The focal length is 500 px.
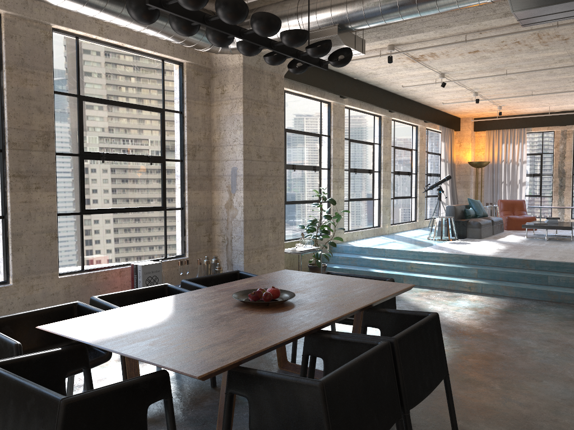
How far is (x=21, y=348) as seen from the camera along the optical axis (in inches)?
107

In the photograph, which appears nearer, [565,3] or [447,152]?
[565,3]

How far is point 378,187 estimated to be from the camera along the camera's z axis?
11315 mm

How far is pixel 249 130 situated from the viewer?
657 cm

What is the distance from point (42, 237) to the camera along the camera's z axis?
4940mm

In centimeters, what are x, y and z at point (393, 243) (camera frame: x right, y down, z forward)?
(204, 56, 956)

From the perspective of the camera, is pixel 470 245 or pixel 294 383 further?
pixel 470 245

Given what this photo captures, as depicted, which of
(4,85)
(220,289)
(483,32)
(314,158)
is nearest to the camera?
(220,289)

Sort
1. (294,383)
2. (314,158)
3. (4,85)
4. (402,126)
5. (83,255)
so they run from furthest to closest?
(402,126), (314,158), (83,255), (4,85), (294,383)

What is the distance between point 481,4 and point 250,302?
340cm

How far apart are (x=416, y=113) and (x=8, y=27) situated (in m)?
9.65

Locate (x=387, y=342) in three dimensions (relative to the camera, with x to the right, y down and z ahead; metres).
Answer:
(0.52, 0.67, 2.59)

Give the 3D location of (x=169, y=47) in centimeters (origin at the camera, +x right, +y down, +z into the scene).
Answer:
(-144, -205, 609)

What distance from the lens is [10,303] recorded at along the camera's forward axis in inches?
185

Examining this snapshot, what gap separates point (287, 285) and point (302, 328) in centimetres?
120

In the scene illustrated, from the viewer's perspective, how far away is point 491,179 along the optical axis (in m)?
15.0

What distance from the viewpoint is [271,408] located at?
2.20 meters

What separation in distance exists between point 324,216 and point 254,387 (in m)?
5.95

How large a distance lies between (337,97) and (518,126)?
778 cm

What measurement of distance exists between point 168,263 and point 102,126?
1.84 m

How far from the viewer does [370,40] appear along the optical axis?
19.7 ft

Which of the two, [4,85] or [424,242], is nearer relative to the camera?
[4,85]

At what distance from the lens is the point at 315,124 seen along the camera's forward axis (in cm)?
909
